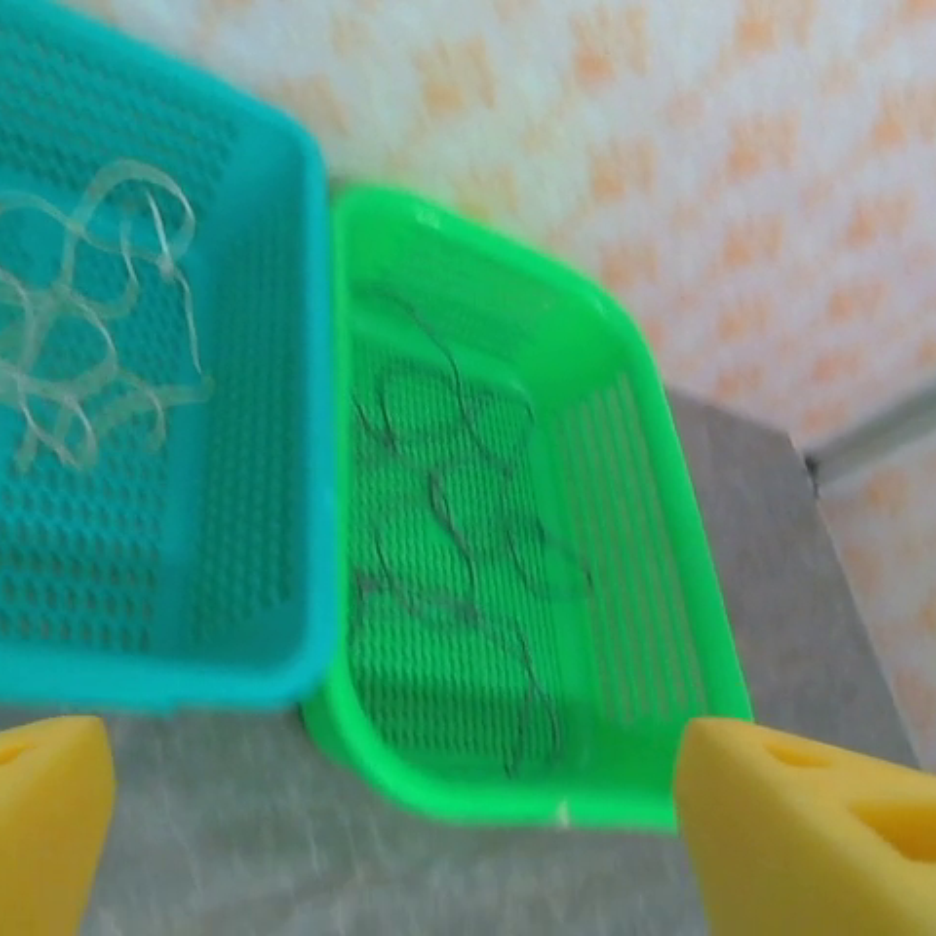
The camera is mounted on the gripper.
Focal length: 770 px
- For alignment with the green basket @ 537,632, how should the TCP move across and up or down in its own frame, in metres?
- 0.093 m to the right; 0.237 m down.
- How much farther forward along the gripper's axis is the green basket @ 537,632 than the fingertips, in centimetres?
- 33.1 cm.
